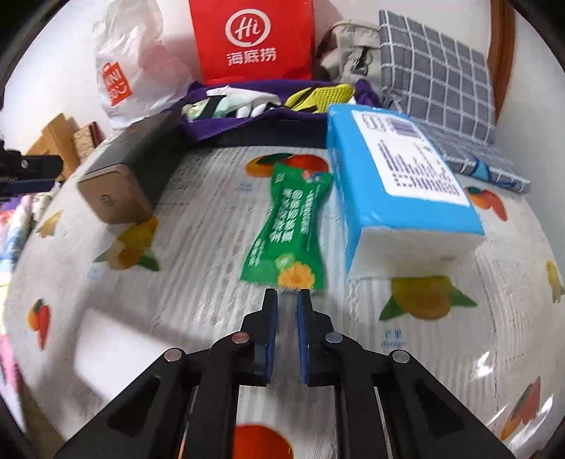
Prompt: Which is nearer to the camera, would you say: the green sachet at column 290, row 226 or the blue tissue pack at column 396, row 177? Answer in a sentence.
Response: Weighing the green sachet at column 290, row 226 against the blue tissue pack at column 396, row 177 for camera distance, the nearer is the blue tissue pack.

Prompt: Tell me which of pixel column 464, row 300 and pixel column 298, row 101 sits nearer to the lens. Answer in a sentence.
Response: Between pixel column 464, row 300 and pixel column 298, row 101, the one that comes first in depth is pixel column 464, row 300.

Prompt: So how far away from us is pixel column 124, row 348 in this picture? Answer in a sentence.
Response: Relative to the camera, pixel column 124, row 348 sits at a depth of 0.108 m.

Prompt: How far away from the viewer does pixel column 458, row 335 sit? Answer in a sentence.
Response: From the viewpoint of this photo, pixel column 458, row 335 is 0.105 m away.

